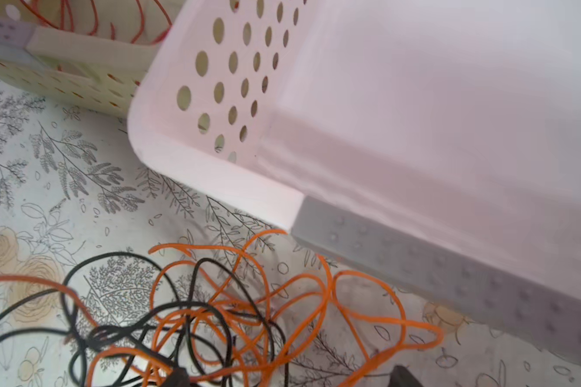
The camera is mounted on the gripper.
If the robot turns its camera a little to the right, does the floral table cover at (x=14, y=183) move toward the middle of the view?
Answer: no
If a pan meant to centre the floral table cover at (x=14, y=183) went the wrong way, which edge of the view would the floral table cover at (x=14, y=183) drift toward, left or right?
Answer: left
